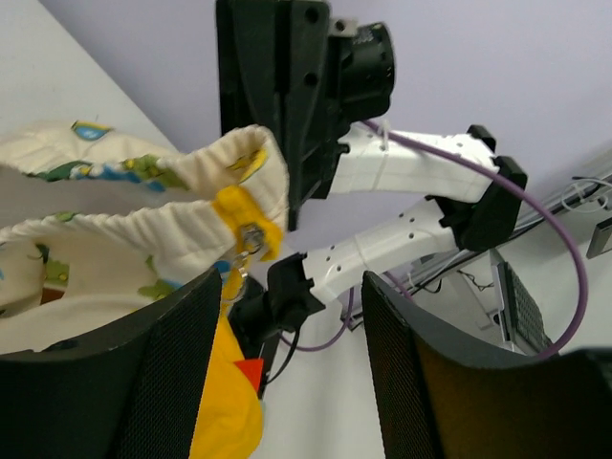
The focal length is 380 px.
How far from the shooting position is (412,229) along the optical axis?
1.517ft

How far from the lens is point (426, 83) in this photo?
0.663 m

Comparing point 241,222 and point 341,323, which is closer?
point 241,222

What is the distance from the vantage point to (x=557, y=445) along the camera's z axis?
39 millimetres

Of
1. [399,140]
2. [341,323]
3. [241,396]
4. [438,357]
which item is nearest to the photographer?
[438,357]

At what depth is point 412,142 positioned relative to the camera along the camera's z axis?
369 millimetres

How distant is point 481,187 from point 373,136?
0.136m

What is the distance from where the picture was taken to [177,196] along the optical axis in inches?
6.20

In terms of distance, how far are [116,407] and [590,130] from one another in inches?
33.97

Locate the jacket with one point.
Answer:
[125, 215]

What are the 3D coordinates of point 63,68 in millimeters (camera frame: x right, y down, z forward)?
(-385, -261, 590)

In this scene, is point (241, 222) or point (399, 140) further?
point (399, 140)

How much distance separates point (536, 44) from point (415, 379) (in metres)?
0.747

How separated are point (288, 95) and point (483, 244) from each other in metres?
0.358

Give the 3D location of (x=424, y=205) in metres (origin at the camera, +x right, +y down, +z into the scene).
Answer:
(0.150, -0.034, 0.471)

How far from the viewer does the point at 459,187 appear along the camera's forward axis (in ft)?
1.318

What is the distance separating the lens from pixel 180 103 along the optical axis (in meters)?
0.709

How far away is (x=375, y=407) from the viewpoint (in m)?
0.785
